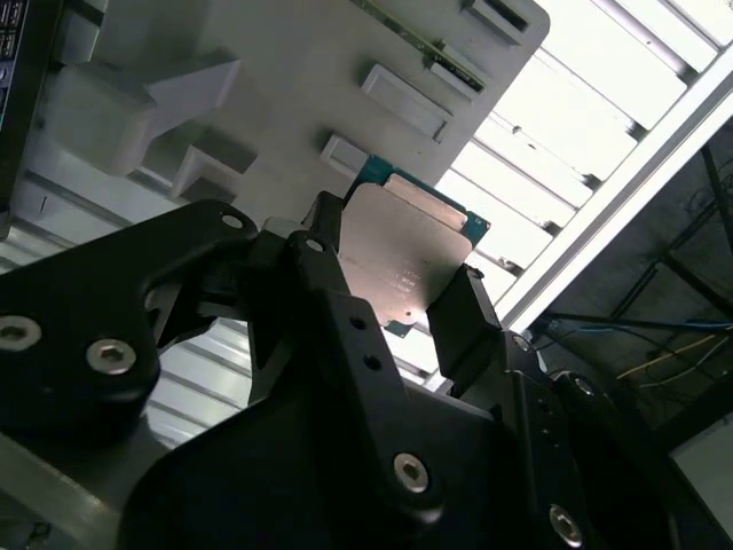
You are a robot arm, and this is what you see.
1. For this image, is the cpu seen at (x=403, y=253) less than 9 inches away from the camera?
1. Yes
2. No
1.
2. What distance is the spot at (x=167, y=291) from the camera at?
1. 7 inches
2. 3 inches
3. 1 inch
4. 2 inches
2.
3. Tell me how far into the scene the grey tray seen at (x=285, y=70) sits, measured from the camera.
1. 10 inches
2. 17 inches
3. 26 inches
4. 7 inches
1.
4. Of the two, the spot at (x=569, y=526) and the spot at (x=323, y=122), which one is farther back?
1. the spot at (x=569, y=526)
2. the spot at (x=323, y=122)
2.
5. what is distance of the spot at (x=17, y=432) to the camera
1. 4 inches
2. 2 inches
2.
